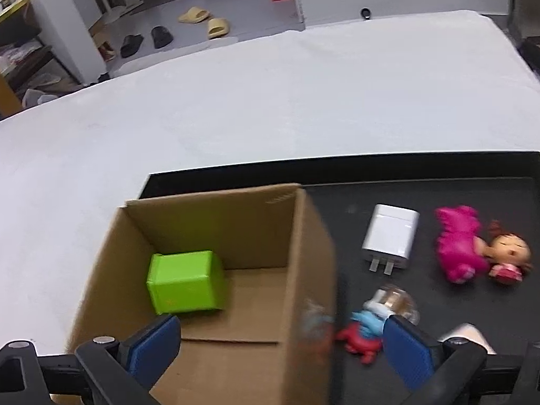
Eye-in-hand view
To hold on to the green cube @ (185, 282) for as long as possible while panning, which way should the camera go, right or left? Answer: left
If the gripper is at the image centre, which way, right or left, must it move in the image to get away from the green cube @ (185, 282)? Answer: right
